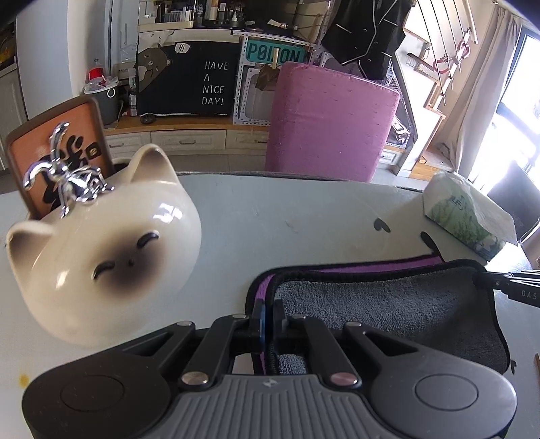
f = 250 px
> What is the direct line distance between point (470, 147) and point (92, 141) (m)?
Straight line: 2.836 m.
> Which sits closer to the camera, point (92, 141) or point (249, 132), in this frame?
It's point (92, 141).
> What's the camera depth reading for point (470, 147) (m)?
Depth: 1.763 m.
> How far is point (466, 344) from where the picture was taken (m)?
0.198 m or so.
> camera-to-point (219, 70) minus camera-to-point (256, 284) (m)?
0.928 m, approximately.
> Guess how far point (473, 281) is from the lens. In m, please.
Close to 0.266 m.
